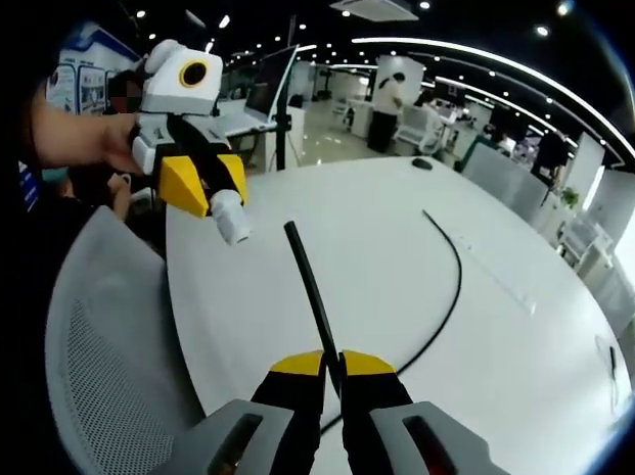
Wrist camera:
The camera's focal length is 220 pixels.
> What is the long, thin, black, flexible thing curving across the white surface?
It looks like a black cable or cord.
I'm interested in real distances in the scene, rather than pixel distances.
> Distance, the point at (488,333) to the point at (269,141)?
200.8 cm.
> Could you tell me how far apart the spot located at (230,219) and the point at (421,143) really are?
281.4 cm.
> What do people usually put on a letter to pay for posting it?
A postage stamp
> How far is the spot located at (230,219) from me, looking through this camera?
11.2 cm.
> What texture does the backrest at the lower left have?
It has a fine mesh texture full of tiny holes.
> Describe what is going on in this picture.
In an office, a gripper with yellow-tipped jaws holds the end of a black cable over a white table, while another gripper on the left holds a small pale cylindrical part.
